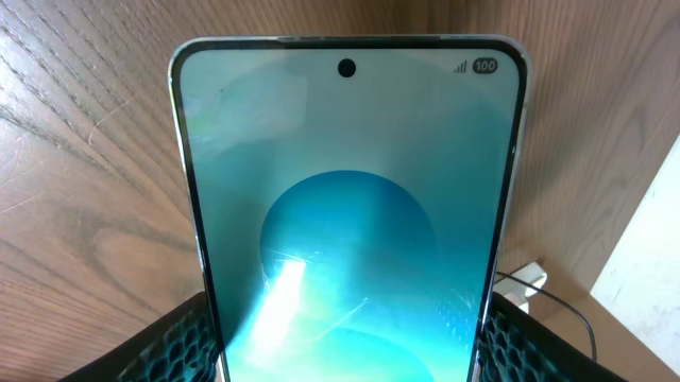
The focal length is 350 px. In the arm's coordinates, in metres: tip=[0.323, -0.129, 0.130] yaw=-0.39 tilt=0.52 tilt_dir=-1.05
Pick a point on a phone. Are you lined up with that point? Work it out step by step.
Phone: at (347, 134)
Where the gripper would land: (339, 313)
Gap right in the picture ≈ 0.008 m
Gap up in the picture ≈ 0.049 m
Picture right, in the arm's axes = (cos(yaw), sin(yaw)) = (cos(-0.39), sin(-0.39)) = (0.925, -0.380)
Picture up, in the arm's axes = (-sin(yaw), cos(yaw)) = (0.380, 0.925)
Move = gap right × picture right + gap up × picture up = 0.008 × (0.925, -0.380) + 0.049 × (0.380, 0.925) = (0.026, 0.042) m
Target = tip + move = (0.323, -0.129) + (0.026, 0.042) = (0.349, -0.087) m
Length of the move = √(0.026² + 0.042²) = 0.049 m
Lined up (within 0.02 m)? 0.049 ≥ 0.02, so no
